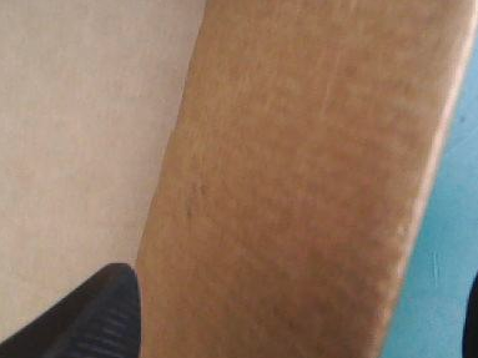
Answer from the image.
What distance lies between the box at column 49, row 3 and the tips of the gripper?
=> About 6.4 in straight-line.
